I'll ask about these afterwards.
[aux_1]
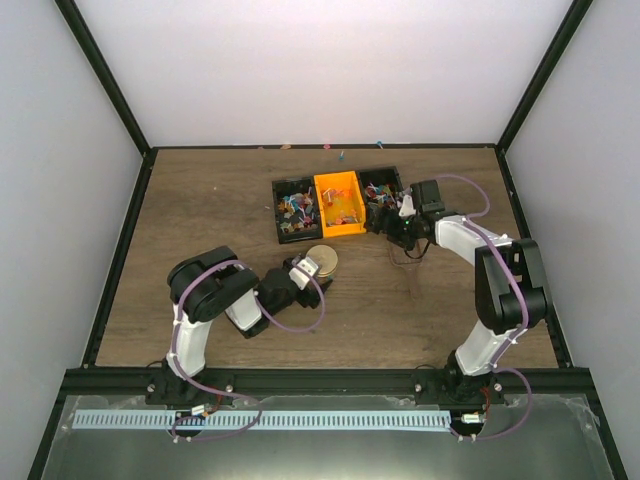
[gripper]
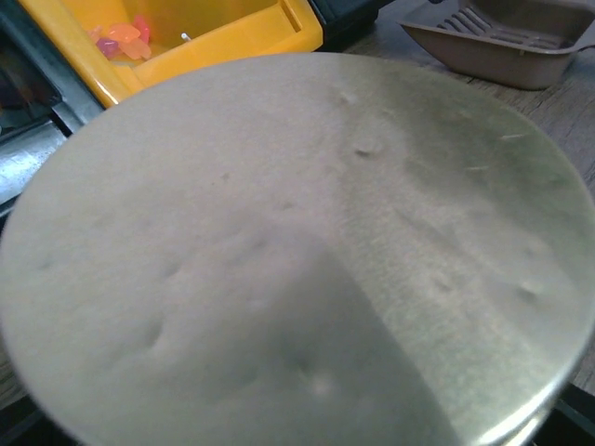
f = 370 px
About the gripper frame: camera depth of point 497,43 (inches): 7.5
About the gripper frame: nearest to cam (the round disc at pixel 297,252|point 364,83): round disc at pixel 297,252
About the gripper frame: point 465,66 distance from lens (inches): 8.3
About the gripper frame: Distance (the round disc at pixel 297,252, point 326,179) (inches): 0.5
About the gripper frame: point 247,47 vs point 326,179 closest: point 326,179
